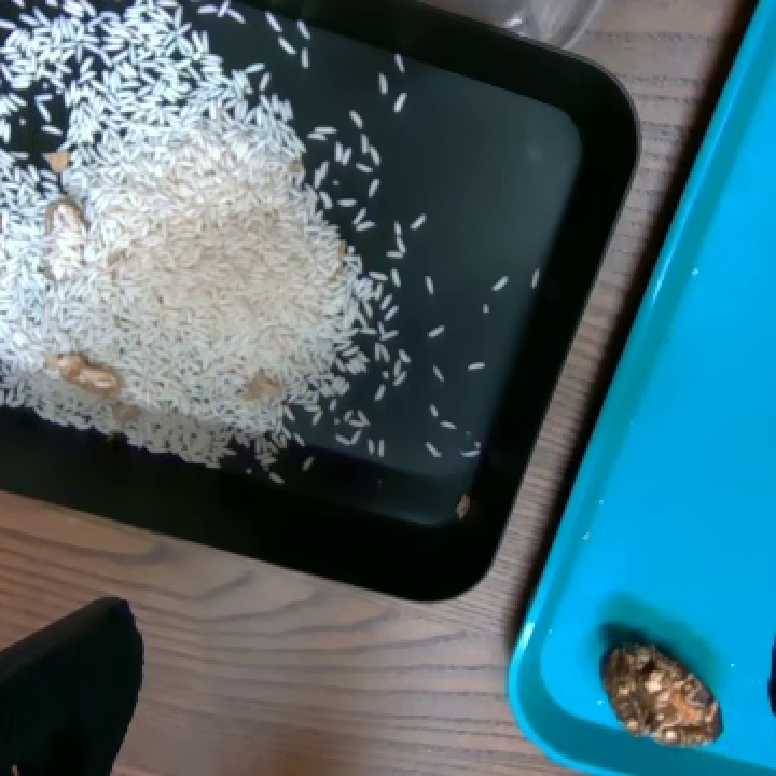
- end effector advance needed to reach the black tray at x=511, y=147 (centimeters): 18.1
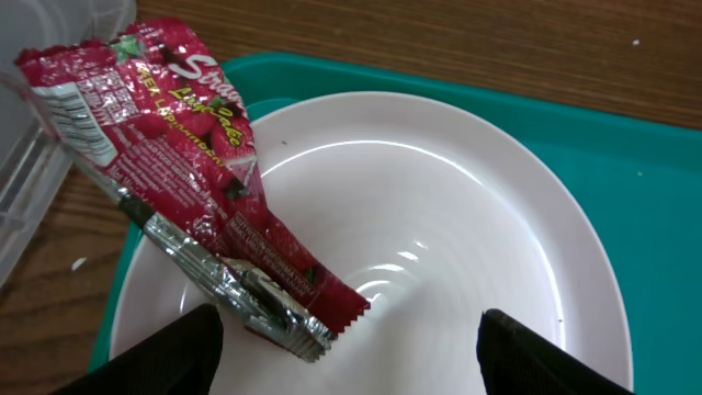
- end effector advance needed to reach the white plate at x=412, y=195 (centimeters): 7.2
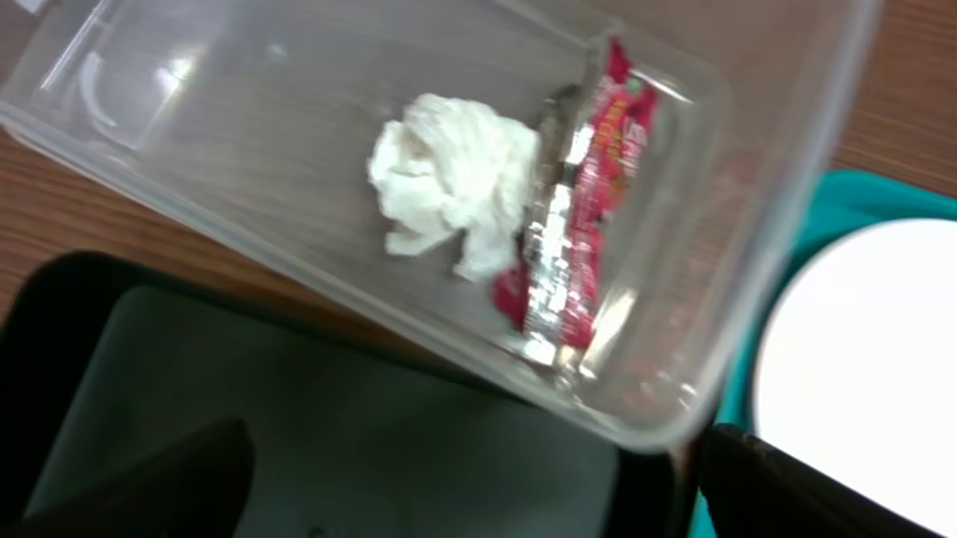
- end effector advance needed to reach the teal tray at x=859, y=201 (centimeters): 16.7
